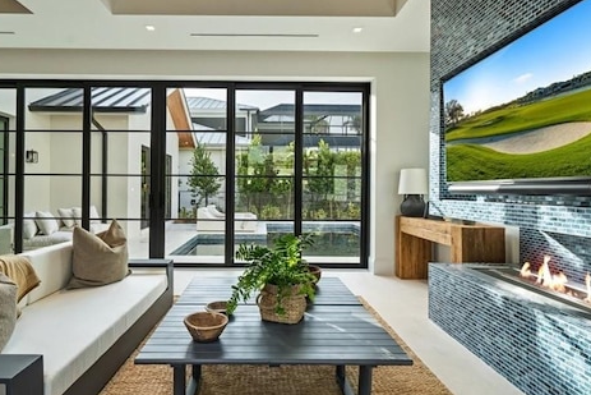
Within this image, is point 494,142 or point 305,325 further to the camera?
point 494,142

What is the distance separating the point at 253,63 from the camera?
5291 millimetres

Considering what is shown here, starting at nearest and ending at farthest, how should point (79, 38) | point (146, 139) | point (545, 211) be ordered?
point (545, 211) → point (79, 38) → point (146, 139)

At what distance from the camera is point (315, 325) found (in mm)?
2167

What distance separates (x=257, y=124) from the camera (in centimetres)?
563

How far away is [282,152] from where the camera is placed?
18.7 feet

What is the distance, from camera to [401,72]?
5.41 m

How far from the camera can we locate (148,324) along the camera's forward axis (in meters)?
2.96

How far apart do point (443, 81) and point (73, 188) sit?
192 inches

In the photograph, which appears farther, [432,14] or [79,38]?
[79,38]

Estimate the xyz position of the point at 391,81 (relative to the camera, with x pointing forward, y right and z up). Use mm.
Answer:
(5399, 1242, 1527)

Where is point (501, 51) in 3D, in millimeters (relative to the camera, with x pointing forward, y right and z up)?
(2844, 1387, 991)

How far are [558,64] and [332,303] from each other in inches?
72.7

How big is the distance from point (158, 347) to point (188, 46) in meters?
4.17

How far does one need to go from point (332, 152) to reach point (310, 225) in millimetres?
1065

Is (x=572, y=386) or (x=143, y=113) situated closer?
(x=572, y=386)

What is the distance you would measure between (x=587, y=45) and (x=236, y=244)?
4461 mm

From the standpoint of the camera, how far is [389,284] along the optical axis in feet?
16.2

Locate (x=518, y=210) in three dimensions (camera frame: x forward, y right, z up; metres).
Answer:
(2.67, 1.40, -0.08)

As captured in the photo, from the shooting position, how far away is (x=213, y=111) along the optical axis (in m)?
5.61

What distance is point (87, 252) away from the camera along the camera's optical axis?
3.00 meters

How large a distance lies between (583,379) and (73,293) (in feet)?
9.80

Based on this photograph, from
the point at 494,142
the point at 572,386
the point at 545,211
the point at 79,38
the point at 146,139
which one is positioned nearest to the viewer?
the point at 572,386
